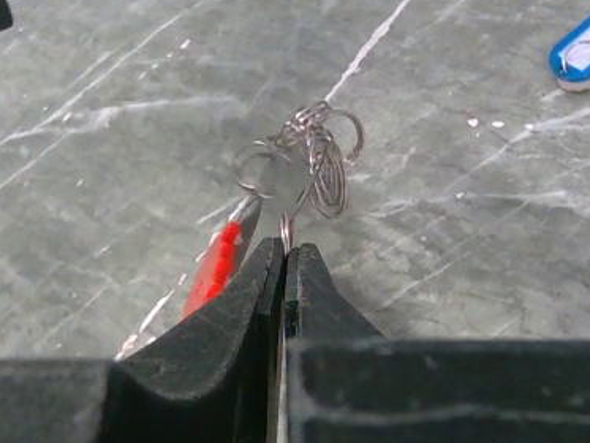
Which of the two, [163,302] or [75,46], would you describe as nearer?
[163,302]

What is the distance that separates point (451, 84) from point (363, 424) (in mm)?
271

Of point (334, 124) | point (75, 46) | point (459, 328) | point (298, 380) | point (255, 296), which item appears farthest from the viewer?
point (75, 46)

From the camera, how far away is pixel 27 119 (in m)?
0.377

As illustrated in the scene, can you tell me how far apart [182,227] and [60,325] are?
0.254ft

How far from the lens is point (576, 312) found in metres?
0.231

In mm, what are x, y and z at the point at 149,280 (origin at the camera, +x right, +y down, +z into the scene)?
(-70, 28, 304)

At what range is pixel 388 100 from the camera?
0.961 feet

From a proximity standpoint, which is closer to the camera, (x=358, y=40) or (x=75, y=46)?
(x=358, y=40)

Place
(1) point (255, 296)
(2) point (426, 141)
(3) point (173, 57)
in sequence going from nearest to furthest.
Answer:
(1) point (255, 296), (2) point (426, 141), (3) point (173, 57)

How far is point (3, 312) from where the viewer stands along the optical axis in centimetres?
32.9

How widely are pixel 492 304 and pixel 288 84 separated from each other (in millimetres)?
150

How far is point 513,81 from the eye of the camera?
0.898 ft

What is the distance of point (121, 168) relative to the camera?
1.102 feet

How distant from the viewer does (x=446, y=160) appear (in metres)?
0.271

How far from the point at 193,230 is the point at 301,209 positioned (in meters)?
0.056

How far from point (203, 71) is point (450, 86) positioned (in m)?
0.137

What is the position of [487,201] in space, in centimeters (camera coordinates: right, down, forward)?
(8.1, -0.8, 25.8)

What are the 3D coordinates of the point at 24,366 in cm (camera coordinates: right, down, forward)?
(-1.5, 0.8, 3.6)

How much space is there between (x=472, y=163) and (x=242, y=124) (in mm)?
118

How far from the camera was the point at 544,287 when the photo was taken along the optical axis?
0.784 ft

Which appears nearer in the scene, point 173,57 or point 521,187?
point 521,187

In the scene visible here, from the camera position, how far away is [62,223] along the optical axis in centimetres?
33.7
